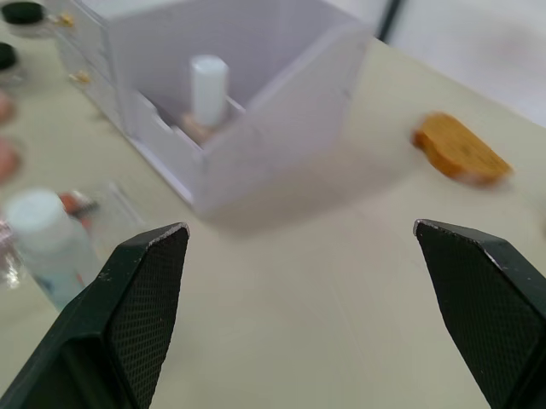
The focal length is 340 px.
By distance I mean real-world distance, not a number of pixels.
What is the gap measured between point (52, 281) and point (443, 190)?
35.7 centimetres

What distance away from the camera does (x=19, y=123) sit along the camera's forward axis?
33.2cm

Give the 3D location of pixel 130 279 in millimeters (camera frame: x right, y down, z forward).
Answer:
(-28, 15, 63)

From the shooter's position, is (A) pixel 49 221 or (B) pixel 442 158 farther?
(B) pixel 442 158

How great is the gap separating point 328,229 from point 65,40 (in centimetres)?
32.8

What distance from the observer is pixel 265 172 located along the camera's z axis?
0.330 m

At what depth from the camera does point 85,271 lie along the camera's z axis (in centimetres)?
18.2

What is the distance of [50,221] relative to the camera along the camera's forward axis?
0.495 ft

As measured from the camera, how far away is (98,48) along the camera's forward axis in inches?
10.98

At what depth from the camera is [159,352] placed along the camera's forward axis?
74 millimetres

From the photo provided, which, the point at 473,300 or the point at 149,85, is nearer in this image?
the point at 473,300

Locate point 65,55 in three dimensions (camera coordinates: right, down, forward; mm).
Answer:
(-233, -162, 363)

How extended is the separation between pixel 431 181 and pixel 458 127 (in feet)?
0.329

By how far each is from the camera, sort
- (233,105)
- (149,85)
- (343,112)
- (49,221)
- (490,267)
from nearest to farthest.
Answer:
(490,267)
(49,221)
(233,105)
(149,85)
(343,112)

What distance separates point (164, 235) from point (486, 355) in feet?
0.250

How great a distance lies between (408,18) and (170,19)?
24.45 inches

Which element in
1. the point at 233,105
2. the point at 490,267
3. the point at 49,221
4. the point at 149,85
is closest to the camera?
the point at 490,267

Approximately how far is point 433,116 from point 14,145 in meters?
0.464

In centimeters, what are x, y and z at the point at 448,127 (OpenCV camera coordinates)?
(21.1, -9.3, 41.1)

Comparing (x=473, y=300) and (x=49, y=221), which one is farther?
(x=49, y=221)

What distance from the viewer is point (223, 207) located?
0.303 meters

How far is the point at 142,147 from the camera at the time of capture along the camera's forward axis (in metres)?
0.320

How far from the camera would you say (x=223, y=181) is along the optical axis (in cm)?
29.0
